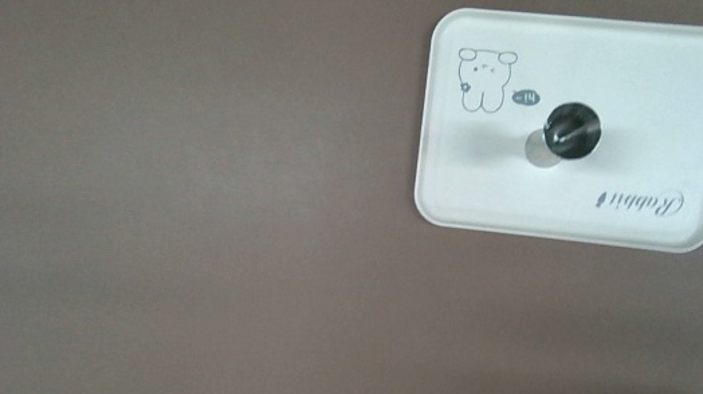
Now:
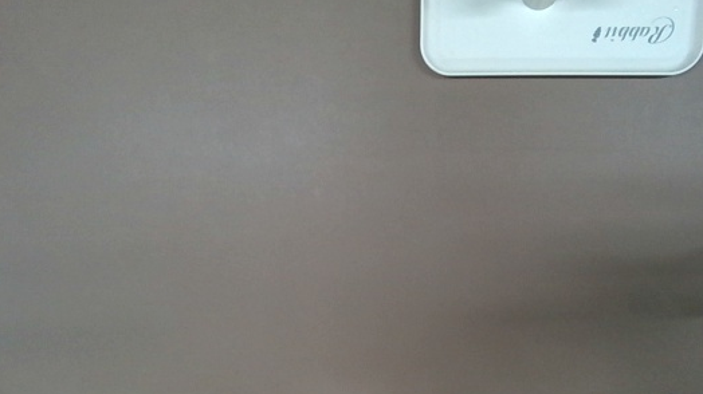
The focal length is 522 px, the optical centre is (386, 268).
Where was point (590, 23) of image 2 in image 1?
[596, 187]
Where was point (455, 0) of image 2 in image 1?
[455, 149]
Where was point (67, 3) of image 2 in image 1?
[58, 107]
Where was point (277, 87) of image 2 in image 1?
[261, 215]
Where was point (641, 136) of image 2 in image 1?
[640, 308]
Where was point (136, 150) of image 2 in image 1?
[110, 260]
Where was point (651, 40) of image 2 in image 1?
[658, 213]
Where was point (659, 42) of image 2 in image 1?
[666, 215]
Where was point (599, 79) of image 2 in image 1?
[599, 245]
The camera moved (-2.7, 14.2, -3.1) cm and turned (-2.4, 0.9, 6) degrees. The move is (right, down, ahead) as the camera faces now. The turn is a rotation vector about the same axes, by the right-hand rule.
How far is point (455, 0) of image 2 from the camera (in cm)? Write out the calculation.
In image 1: (455, 149)
Lens distortion: small
Corrected for the turn = (455, 149) rotated by (2.4, -0.9, -6) degrees = (433, 120)
Disparity in y = 120 - 0 = 120 px
Pixels from centre = 120 - 268 = -148 px
Depth = (focal length · move down - pixels from centre · move ahead) / disparity = (522 · 14.2 - (-148) · (-3.1)) / 120 = (7412.4 - 458.8) / 120 = 6953.6 / 120 = 57.9 cm
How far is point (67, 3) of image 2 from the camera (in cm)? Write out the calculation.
In image 1: (58, 107)
Lens distortion: small
Corrected for the turn = (58, 107) rotated by (2.4, -0.9, -6) degrees = (26, 118)
Disparity in y = 118 - 3 = 115 px
Pixels from centre = 118 - 268 = -150 px
Depth = (focal length · move down - pixels from centre · move ahead) / disparity = (522 · 14.2 - (-150) · (-3.1)) / 115 = (7412.4 - 465) / 115 = 6947.4 / 115 = 60.4 cm
